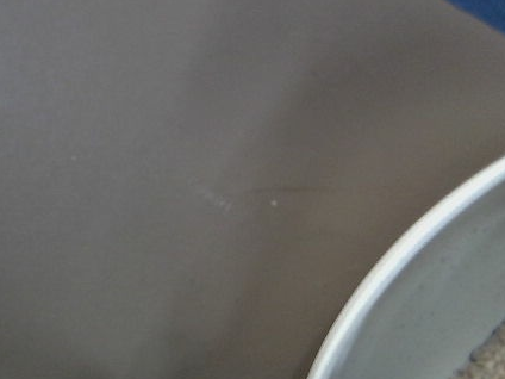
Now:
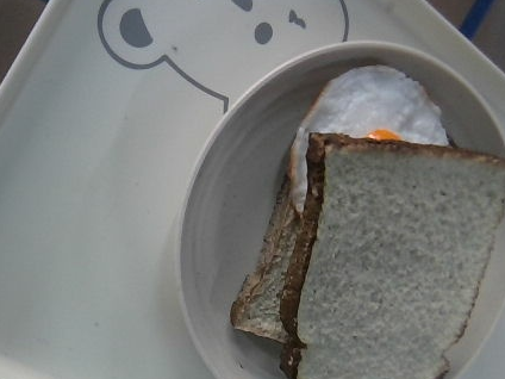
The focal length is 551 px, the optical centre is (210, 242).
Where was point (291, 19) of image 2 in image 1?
out of view
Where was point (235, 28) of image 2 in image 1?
out of view
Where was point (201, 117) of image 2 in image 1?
out of view
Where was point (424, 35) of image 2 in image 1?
out of view
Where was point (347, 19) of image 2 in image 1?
out of view
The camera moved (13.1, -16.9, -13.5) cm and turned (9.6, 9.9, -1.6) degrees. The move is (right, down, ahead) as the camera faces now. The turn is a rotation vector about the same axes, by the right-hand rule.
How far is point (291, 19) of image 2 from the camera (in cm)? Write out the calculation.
Match in image 1: out of view, so can't triangulate
Estimated depth ≈ 27.9 cm
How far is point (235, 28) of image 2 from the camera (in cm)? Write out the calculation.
Match in image 1: out of view, so can't triangulate
Estimated depth ≈ 27.2 cm
